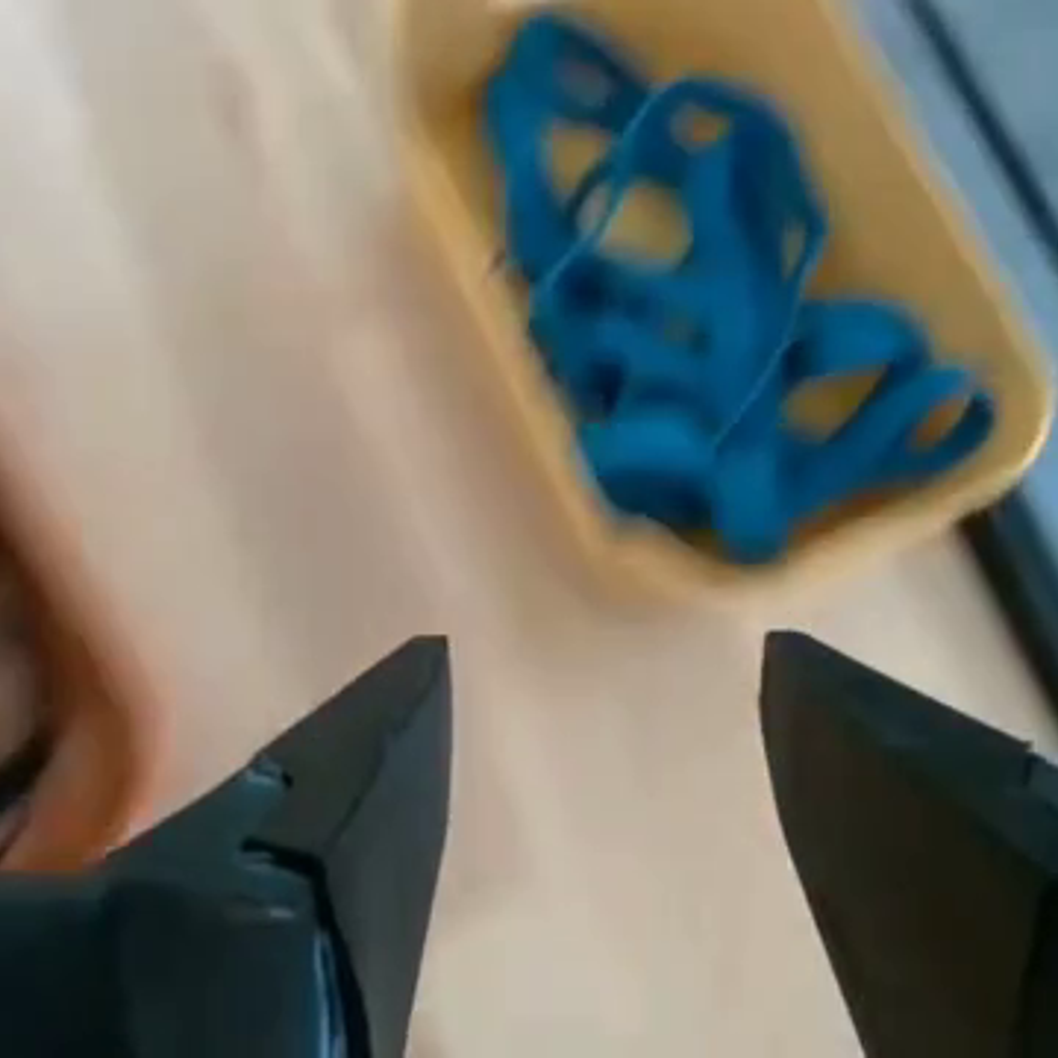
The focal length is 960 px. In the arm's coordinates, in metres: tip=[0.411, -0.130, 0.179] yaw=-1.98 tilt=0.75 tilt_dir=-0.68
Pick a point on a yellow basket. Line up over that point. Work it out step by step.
Yellow basket: pixel (783, 45)
Going straight down, the gripper lands at: (385, 804)
Offset right in the image ~ 0.109 m
Offset up in the image ~ 0.236 m
Image right, in the arm's axes = (cos(yaw), sin(yaw)) = (cos(-1.98), sin(-1.98)) = (-0.398, -0.917)
Image up, in the arm's axes = (-sin(yaw), cos(yaw)) = (0.917, -0.398)
Move = offset right * image right + offset up * image up = 0.109 * (-0.398, -0.917) + 0.236 * (0.917, -0.398) = (0.173, -0.194) m
Target = tip + move = (0.411, -0.130) + (0.173, -0.194) = (0.584, -0.324) m
Length of the move = sqrt(0.173**2 + (-0.194)**2) = 0.260 m
Lined up before the move (within 0.02 m)? 0.260 >= 0.02, so no
